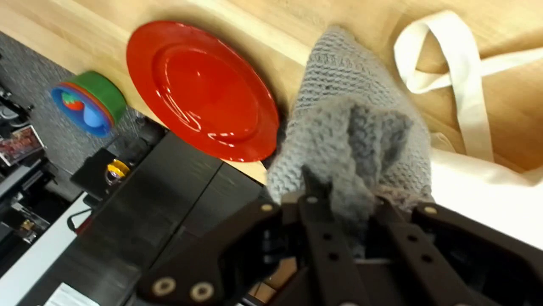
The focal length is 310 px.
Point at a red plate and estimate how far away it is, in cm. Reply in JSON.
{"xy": [202, 89], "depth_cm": 46.5}
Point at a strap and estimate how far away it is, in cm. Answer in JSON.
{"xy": [443, 22], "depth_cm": 25.4}
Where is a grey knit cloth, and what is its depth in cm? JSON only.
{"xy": [359, 135], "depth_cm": 13.7}
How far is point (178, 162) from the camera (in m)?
2.407
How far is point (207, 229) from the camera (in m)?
2.231
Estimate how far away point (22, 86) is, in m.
3.547
